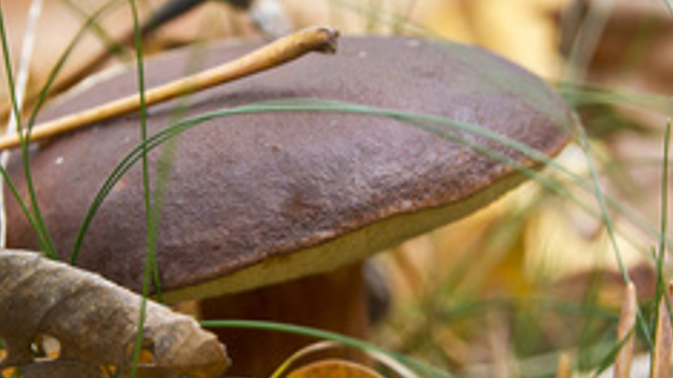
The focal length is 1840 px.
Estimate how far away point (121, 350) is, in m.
0.236
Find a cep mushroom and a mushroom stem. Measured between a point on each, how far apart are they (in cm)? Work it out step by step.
Cep mushroom: pixel (287, 176), depth ~ 24.5 cm
Mushroom stem: pixel (276, 345), depth ~ 29.0 cm
Gap across the image ~ 2.5 cm
Depth gap = 29.0 - 24.5 = 4.5 cm
Straight-line distance = sqrt(gap across the image**2 + depth gap**2) = sqrt(2.5**2 + 4.5**2) = 5.1 cm
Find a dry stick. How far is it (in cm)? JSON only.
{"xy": [622, 362], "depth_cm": 23.6}
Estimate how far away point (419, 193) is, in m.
0.245
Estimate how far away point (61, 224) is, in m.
0.253
